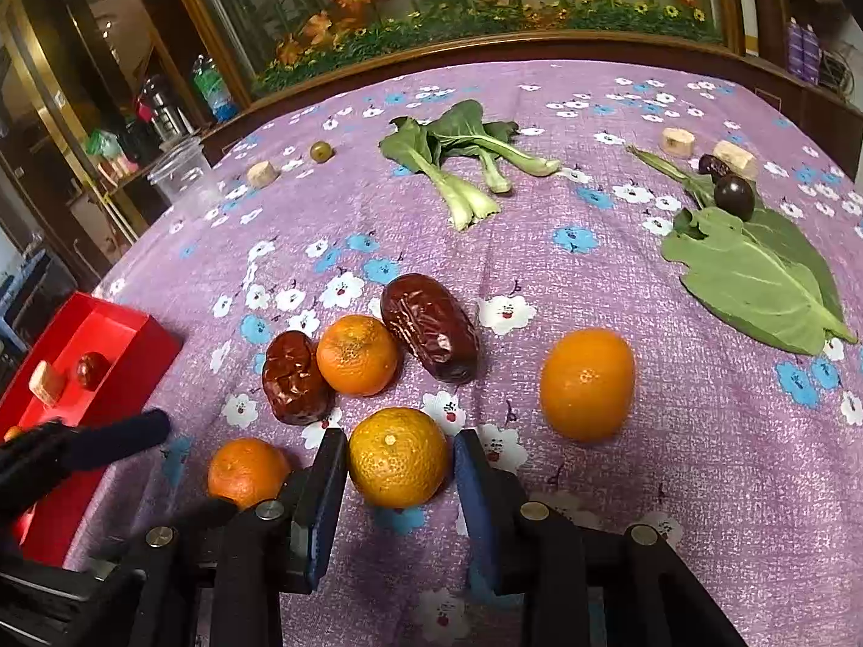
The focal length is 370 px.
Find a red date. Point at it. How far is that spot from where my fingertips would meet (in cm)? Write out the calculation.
Where the fingertips would meet: at (400, 444), depth ≈ 12.9 cm
Red date: at (418, 310), depth ≈ 13.8 cm
Ahead = object depth - fingertip depth = 13.8 - 12.9 = 0.9 cm
Right of the fingertips ≈ 0.7 cm
Down from the fingertips ≈ -4.8 cm
Distance = √(ahead² + right² + down²) = √(0.9² + 0.7² + (-4.8)²) = 4.9 cm
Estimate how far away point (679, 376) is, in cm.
11.4
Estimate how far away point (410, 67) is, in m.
0.95
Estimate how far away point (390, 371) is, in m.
0.14
